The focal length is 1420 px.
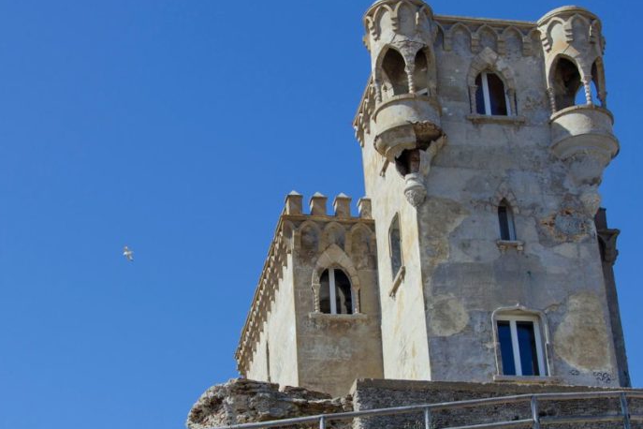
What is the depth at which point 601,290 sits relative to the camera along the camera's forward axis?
38892 mm

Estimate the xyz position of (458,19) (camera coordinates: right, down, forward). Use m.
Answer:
(4.07, -5.81, 42.41)

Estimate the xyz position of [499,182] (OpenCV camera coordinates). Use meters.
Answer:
(4.99, -0.90, 39.86)

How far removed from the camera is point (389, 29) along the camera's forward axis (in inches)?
1621

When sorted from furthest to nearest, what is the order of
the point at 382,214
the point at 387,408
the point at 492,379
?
1. the point at 382,214
2. the point at 492,379
3. the point at 387,408

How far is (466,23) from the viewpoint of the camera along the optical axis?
139ft

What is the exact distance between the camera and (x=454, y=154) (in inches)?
1578

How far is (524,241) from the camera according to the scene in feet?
128

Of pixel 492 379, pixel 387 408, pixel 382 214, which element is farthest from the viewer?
pixel 382 214

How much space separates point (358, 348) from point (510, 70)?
942 centimetres

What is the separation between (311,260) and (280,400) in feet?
40.8

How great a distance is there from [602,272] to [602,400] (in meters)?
9.26

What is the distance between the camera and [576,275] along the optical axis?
38.9 meters

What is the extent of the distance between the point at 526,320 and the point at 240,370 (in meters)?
21.3

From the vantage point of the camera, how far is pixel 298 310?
4323 cm

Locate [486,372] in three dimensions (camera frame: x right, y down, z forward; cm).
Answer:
(431, 413, 3707)

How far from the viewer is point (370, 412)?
27428 mm

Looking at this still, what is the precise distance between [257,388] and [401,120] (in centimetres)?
1063

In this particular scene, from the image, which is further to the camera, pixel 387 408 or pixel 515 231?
pixel 515 231

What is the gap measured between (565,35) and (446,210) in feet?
23.0

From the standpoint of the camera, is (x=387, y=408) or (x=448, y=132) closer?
(x=387, y=408)

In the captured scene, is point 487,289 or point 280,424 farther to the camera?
point 487,289

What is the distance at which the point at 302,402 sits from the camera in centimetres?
3199
